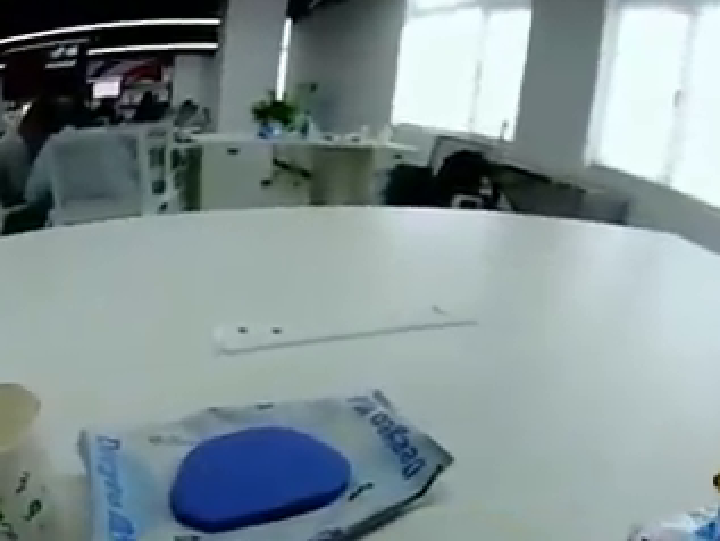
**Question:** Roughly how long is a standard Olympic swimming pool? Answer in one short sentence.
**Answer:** An Olympic swimming pool is 50 metres long.

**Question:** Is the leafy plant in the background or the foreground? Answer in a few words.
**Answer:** In the background

**Question:** Can you see whether the spot at pixel (525, 335) or the spot at pixel (716, 444) is farther from the camera?
**Answer:** spot at pixel (525, 335)

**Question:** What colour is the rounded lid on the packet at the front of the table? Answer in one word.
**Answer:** Blue

**Question:** Depth to the spot at pixel (596, 146), please. I need it in cm. Digits only.
**Answer:** 270

**Question:** What's the front-to-back distance from the white strip near (337, 328) to the spot at pixel (439, 110), relative to the camera, in cm? Digits only.
**Answer:** 358

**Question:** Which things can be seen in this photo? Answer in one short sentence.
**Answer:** There is a white table with a wipes-style packet, a thin white strip and a paper cup, with a plant, cabinets, a chair and windows behind.

